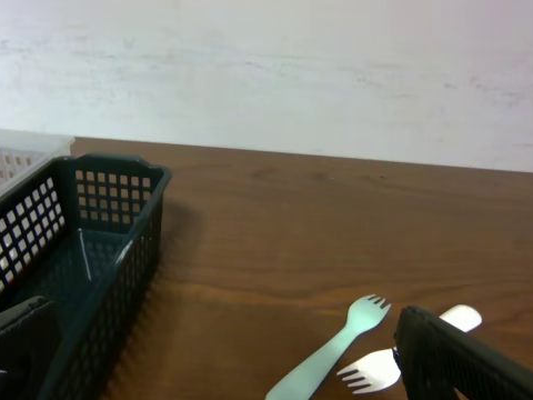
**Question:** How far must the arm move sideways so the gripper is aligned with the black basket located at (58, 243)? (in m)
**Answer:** From here, 0.174 metres left.

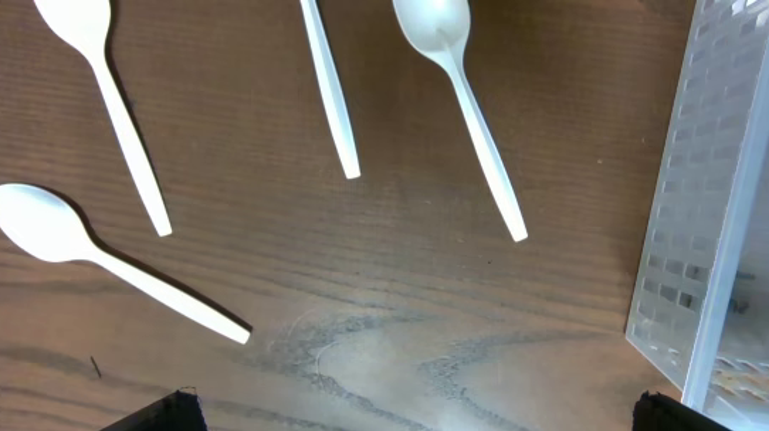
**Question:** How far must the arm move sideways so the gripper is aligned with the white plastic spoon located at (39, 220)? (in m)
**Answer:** From here, 0.216 metres left.

